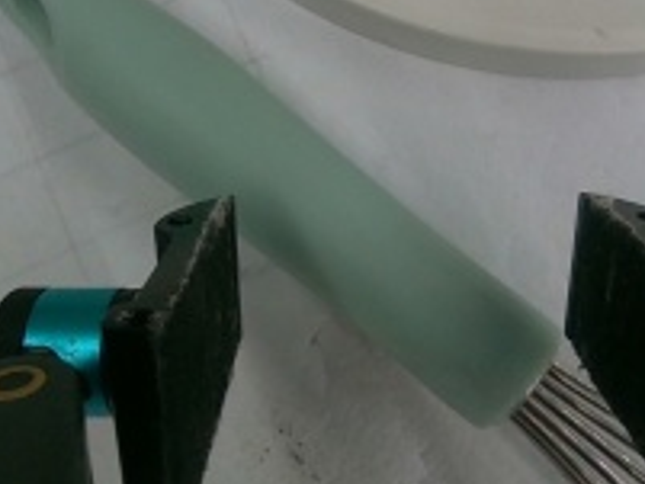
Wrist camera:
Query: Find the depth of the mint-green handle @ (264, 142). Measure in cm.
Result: 12.1 centimetres
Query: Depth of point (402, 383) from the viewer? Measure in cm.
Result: 13.5 centimetres
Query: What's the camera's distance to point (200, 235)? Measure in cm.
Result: 8.5 centimetres
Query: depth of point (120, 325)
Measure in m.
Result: 0.068 metres
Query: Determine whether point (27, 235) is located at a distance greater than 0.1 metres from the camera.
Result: yes
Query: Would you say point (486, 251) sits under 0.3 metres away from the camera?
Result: yes
